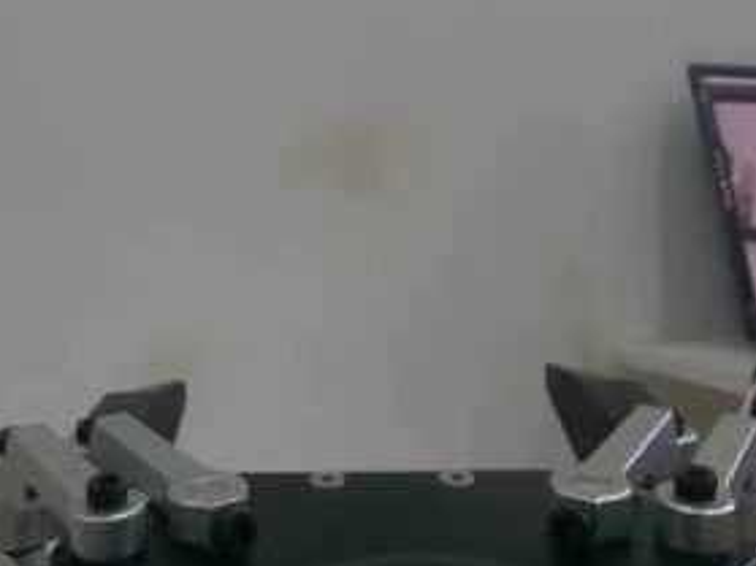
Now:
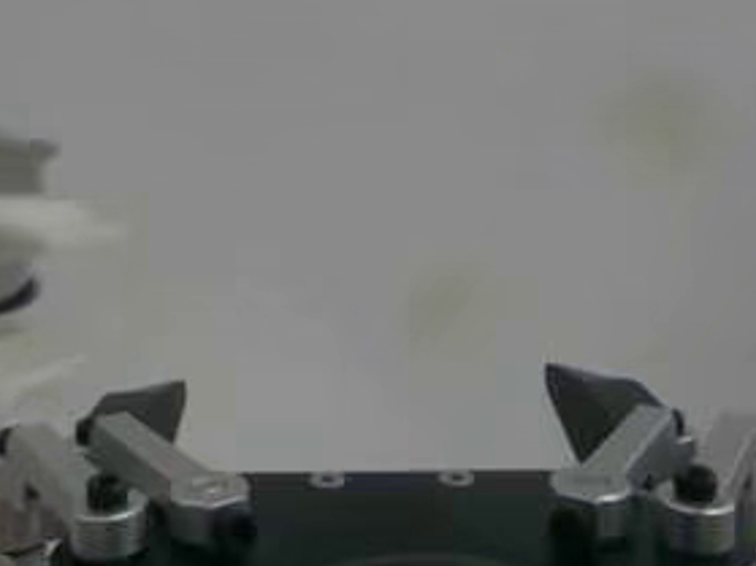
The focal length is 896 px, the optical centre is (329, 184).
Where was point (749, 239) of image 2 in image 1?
[441, 263]
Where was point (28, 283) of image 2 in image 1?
out of view
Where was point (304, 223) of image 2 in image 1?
out of view
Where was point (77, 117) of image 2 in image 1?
out of view
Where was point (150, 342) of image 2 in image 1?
out of view
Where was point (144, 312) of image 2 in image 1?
out of view
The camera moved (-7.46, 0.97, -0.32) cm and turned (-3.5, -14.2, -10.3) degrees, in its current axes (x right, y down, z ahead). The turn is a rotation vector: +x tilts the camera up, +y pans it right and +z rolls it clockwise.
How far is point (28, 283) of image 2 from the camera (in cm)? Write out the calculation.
Match in image 1: out of view, so can't triangulate
Depth by eye: about 43.4 cm
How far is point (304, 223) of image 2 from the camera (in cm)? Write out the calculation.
Match in image 1: out of view, so can't triangulate
Depth by eye: about 74.5 cm
